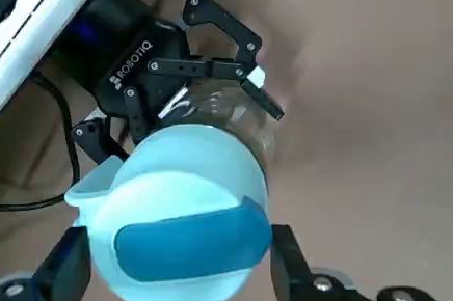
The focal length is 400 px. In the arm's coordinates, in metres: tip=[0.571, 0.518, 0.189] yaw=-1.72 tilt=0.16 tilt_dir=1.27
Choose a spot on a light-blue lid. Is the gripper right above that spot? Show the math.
Light-blue lid: at (181, 193)
Spot straight below the gripper: (182, 237)
Offset right in the image: about 0.004 m
Offset up in the image: about 0.024 m
Image right, in the arm's axes = (cos(yaw), sin(yaw)) = (cos(-1.72), sin(-1.72)) = (-0.149, -0.989)
Image up, in the arm's axes = (-sin(yaw), cos(yaw)) = (0.989, -0.149)
Move = offset right * image right + offset up * image up = 0.004 * (-0.149, -0.989) + 0.024 * (0.989, -0.149) = (0.023, -0.008) m
New position = tip + move = (0.571, 0.518) + (0.023, -0.008) = (0.594, 0.510) m
Length of the move = sqrt(0.023^2 + (-0.008)^2) = 0.024 m
Lined up (within 0.02 m)? 0.024 >= 0.02, so no
